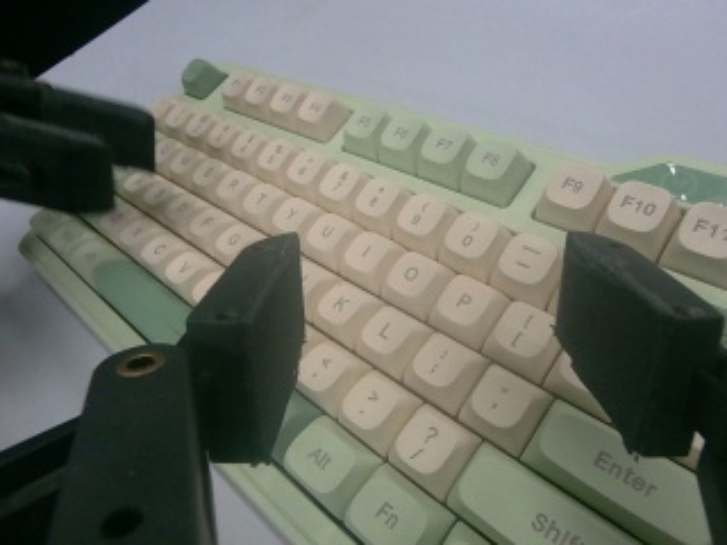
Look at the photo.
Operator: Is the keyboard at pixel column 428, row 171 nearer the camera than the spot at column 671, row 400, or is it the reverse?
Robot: spot at column 671, row 400
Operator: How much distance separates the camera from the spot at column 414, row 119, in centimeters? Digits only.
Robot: 17.8
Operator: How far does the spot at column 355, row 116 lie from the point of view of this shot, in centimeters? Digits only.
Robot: 19.2
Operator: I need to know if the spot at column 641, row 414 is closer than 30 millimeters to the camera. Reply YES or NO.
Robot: NO.
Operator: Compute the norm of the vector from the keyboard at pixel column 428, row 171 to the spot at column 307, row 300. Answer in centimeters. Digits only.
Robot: 6.1
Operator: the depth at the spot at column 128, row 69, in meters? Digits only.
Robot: 0.385
